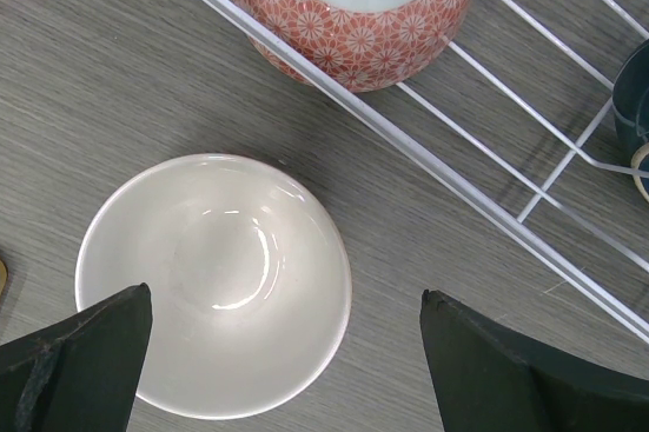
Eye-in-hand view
In terms of the image's left and right, which way does the red patterned bowl @ (370, 20) go to reach the white bowl @ (237, 252)?
a. left b. right
a.
Does the red patterned bowl @ (370, 20) need to move down or up in the image so that it reaches the white bowl @ (237, 252)?
a. down b. up
a.
